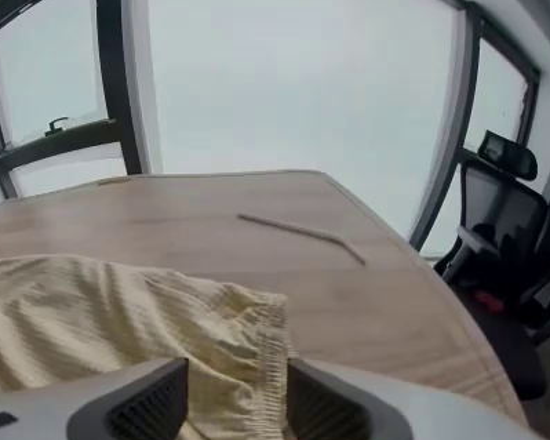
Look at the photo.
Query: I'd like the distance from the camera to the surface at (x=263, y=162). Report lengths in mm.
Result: 990 mm.
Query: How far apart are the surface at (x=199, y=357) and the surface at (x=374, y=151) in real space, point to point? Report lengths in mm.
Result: 1180 mm.
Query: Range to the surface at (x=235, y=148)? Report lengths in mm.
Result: 937 mm.
